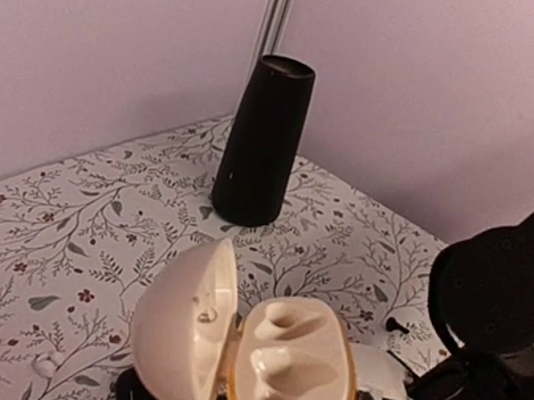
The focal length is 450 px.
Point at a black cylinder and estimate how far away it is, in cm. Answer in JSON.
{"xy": [255, 171], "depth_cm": 55.3}
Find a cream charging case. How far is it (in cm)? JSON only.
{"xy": [284, 366], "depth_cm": 7.7}
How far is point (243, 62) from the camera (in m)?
0.831
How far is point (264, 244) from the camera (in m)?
0.572
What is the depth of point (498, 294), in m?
0.174
